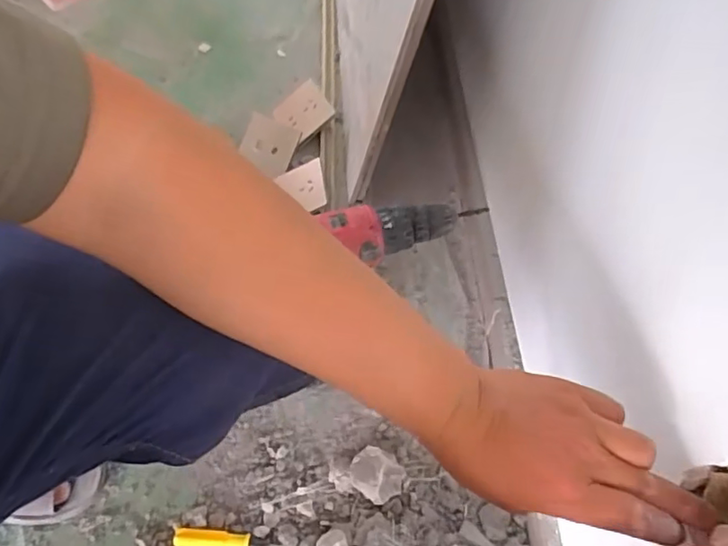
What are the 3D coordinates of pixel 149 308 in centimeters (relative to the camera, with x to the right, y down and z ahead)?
(-12.3, 2.0, 33.1)

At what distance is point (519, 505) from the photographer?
1.065ft

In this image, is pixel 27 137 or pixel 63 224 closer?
pixel 27 137

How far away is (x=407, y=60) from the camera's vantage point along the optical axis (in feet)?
2.068

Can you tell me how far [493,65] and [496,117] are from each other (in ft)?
0.230

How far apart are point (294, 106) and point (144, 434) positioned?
0.663m

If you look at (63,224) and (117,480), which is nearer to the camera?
(63,224)

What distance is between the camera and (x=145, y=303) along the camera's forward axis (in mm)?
331

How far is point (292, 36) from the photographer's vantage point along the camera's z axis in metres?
1.030

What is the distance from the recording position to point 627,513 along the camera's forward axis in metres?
0.317

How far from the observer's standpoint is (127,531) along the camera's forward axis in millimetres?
619

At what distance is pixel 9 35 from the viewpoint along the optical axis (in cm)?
20.5

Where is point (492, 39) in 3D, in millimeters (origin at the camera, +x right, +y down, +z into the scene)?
(172, -314, 775)

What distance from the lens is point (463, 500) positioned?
2.072 ft

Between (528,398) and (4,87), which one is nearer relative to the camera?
(4,87)

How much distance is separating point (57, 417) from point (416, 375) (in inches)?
8.23

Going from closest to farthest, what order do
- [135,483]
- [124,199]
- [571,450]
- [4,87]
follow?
1. [4,87]
2. [124,199]
3. [571,450]
4. [135,483]

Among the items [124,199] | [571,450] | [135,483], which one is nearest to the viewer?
[124,199]

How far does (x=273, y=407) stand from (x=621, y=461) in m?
0.443

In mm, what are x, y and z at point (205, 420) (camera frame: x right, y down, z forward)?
(-98, 92, 357)

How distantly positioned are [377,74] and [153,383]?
0.623m

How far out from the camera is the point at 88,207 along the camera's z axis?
0.786 ft

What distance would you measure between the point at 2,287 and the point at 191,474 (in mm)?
395
